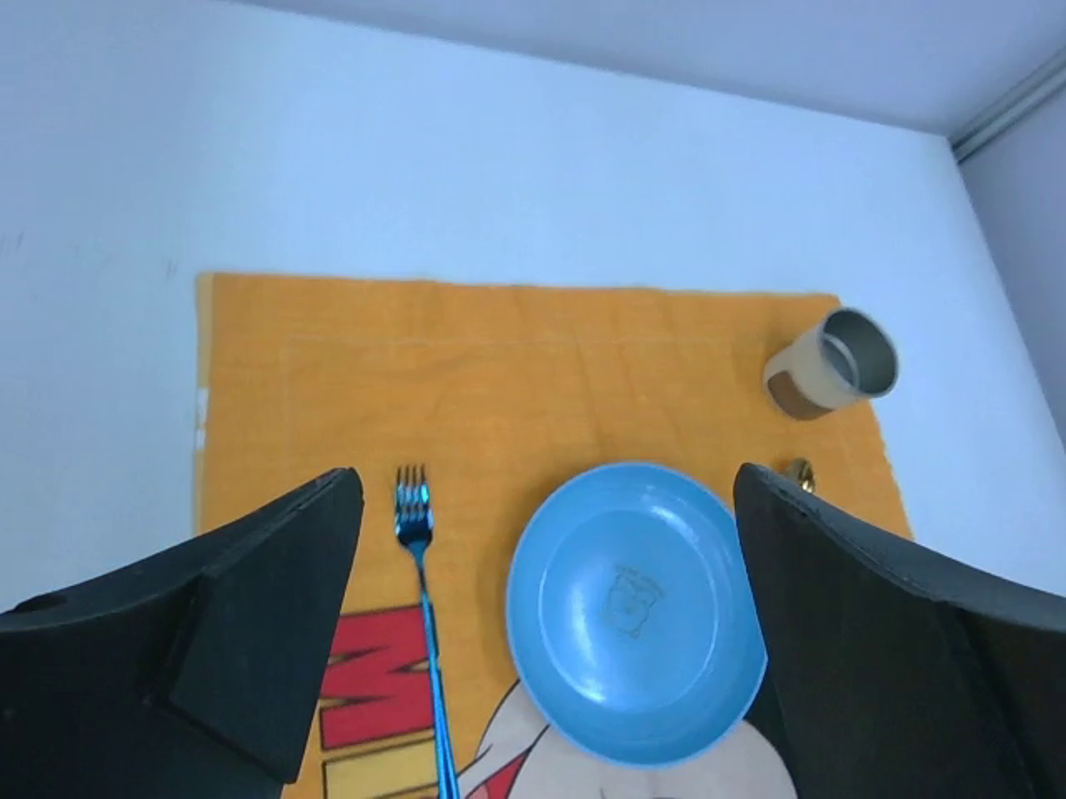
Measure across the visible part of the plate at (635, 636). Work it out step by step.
True size ~ 19.7 cm
Opposite edges: (595, 468), (665, 764)
Size in the image = sqrt((665 - 595)**2 + (764 - 468)**2) = 304 px
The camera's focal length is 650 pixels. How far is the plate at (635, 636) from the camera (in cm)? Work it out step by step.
Depth = focal length * true size / size in the image = 650 * 19.7 / 304 = 42.1 cm
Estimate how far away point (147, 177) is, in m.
0.46
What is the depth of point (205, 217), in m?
0.46
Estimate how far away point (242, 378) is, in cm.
43.1
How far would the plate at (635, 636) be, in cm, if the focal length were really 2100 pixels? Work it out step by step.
Depth = focal length * true size / size in the image = 2100 * 19.7 / 304 = 136.1 cm
